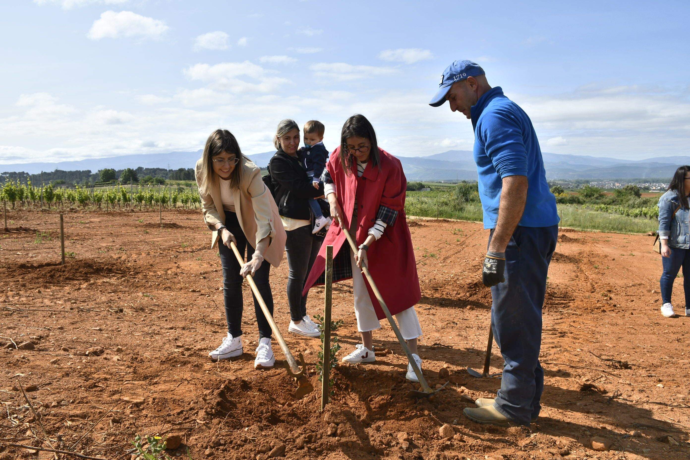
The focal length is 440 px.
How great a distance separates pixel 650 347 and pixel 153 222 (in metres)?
17.0

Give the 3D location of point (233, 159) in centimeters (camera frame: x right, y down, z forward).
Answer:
(-83, -52, 329)

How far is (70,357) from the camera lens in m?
3.54

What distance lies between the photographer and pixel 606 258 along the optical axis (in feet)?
33.5

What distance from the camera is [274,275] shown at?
7.85 meters

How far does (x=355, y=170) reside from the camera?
3.23 meters

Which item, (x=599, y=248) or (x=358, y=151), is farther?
(x=599, y=248)

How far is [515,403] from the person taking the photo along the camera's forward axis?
102 inches

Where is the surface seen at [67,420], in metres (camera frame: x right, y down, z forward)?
(-1.60, 1.10, 2.54)

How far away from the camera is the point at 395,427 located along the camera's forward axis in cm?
261

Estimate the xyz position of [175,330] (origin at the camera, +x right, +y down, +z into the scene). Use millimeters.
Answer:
(-1755, 1036, 4566)

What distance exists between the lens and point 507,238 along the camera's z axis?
2346 millimetres

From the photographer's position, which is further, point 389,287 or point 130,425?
point 389,287

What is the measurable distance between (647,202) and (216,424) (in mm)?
54087

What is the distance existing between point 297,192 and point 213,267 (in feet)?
15.7

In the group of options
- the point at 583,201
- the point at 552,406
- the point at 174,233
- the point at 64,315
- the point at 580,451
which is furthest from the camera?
the point at 583,201

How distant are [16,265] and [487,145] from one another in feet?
25.5

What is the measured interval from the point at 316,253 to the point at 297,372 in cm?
214

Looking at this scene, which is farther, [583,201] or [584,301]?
[583,201]

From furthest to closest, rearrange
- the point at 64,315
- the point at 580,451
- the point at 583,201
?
the point at 583,201 → the point at 64,315 → the point at 580,451

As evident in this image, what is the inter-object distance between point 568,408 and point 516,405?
691mm

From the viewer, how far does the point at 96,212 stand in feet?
76.3

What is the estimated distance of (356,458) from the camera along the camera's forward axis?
92.0 inches
